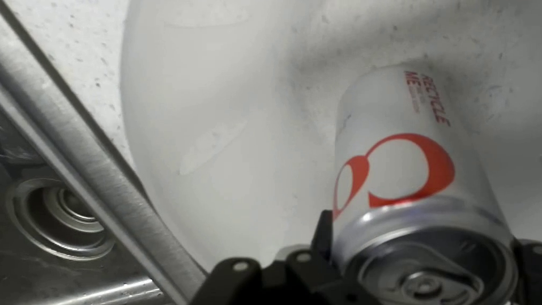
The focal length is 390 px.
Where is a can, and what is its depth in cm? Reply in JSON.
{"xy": [424, 238], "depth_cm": 11.9}
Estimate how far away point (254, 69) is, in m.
0.198
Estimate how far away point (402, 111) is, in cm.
15.5
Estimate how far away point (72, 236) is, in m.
0.471
